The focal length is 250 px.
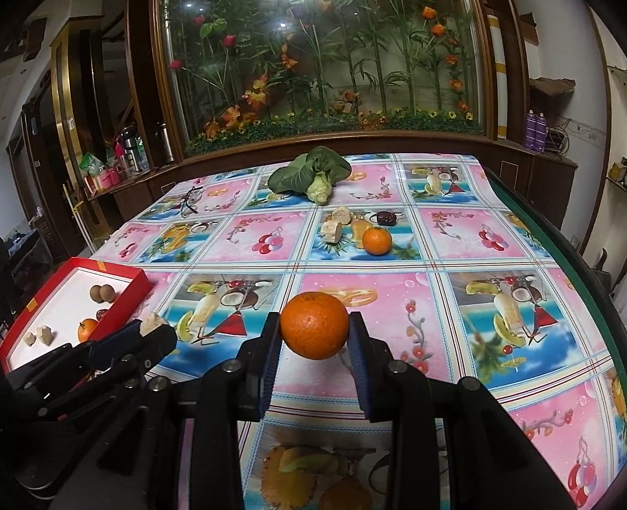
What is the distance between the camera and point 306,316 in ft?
0.331

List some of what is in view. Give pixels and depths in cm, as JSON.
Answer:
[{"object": "dark date", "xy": [385, 218], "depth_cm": 29.4}, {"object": "orange", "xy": [314, 325], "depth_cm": 9.9}, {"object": "leafy green vegetable", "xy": [311, 177], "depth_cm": 36.1}]

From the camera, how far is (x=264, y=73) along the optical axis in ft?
3.188

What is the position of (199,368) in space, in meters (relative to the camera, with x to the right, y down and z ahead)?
(-0.088, 0.088, 0.163)

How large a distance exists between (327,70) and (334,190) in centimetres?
95.6

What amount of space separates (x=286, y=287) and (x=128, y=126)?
6.242 feet

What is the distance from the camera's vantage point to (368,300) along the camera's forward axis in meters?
0.203

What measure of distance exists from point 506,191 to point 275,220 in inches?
16.68

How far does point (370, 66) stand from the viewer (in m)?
0.921

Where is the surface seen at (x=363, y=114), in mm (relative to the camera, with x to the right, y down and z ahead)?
(241, -681, 1049)

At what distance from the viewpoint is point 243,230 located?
34.0 centimetres

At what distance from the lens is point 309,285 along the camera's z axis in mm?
228

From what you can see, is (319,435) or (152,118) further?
(152,118)

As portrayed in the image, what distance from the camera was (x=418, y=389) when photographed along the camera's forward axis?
0.204 ft

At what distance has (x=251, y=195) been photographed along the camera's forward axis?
0.451m

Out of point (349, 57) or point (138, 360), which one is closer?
point (138, 360)

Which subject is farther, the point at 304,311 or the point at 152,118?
the point at 152,118

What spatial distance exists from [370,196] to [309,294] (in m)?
0.305
